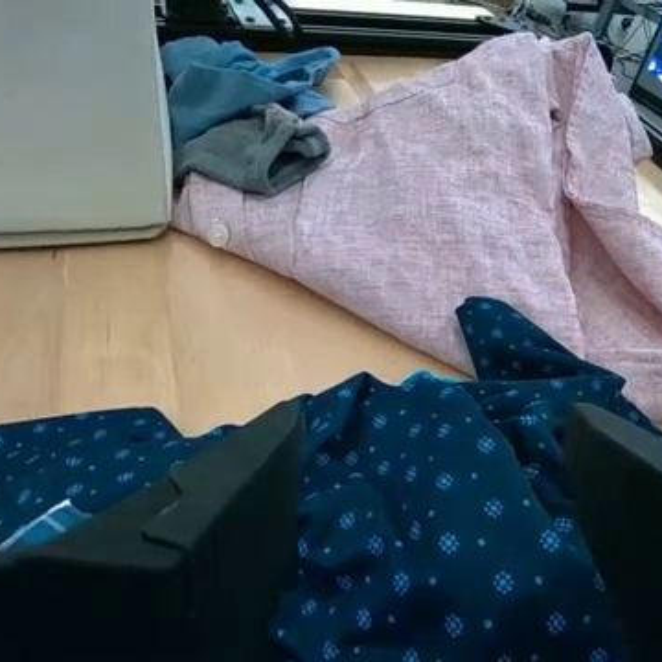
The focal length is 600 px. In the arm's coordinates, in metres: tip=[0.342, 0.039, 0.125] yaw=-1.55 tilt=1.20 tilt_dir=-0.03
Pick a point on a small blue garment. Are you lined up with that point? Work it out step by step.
Small blue garment: pixel (236, 74)
Spot straight below the gripper: (386, 603)
Error right in the image ≈ -0.097 m
Error up in the image ≈ 0.339 m
Image right, in the arm's axes = (cos(yaw), sin(yaw)) = (cos(-1.55), sin(-1.55)) = (0.021, -1.000)
Image up, in the arm's axes = (-sin(yaw), cos(yaw)) = (1.000, 0.021)
Move = error right × image right + error up × image up = -0.097 × (0.021, -1.000) + 0.339 × (1.000, 0.021) = (0.337, 0.104) m
Target = tip + move = (0.342, 0.039) + (0.337, 0.104) = (0.679, 0.143) m
Length of the move = √(0.337² + 0.104²) = 0.353 m
Lined up (within 0.02 m)? 0.353 ≥ 0.02, so no
